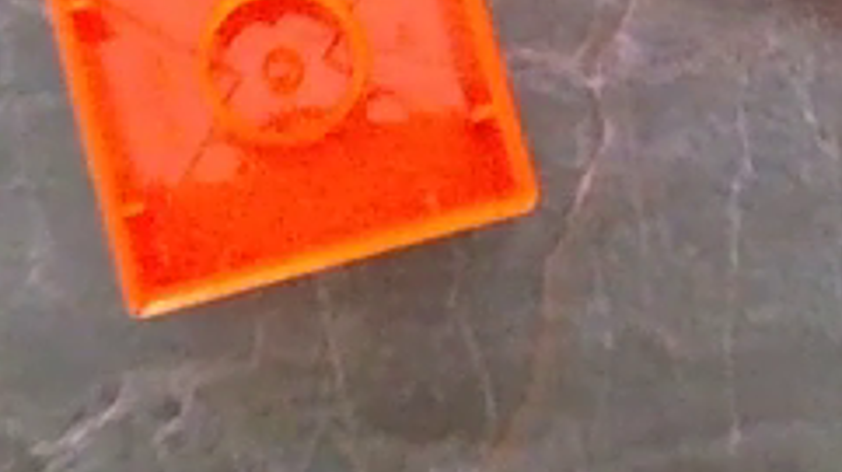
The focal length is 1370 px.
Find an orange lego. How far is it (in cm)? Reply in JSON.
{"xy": [291, 106], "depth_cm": 10.6}
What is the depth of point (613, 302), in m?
0.12
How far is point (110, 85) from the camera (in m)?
0.11
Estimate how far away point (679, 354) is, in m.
0.11
